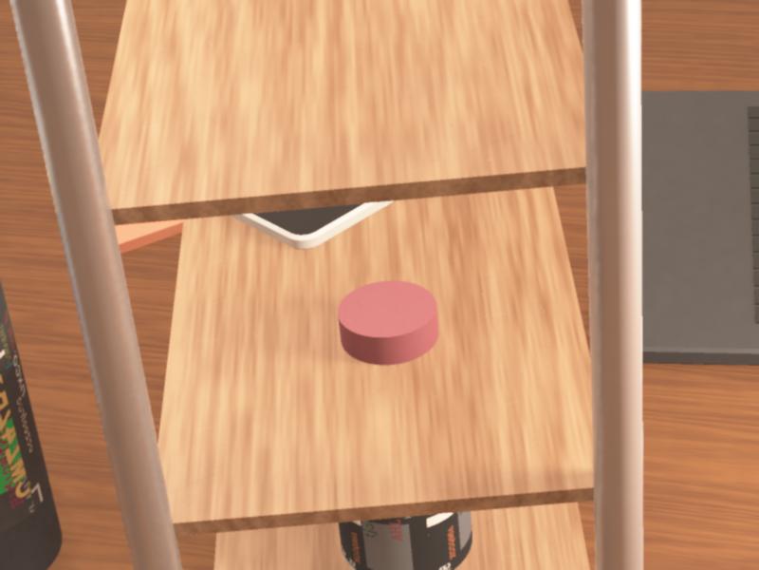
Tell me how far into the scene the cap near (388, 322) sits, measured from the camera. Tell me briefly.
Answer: Maybe 80.5 cm.
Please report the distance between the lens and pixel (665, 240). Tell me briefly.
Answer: Around 113.3 cm.
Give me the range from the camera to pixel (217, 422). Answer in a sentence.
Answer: I'd estimate 78.0 cm.
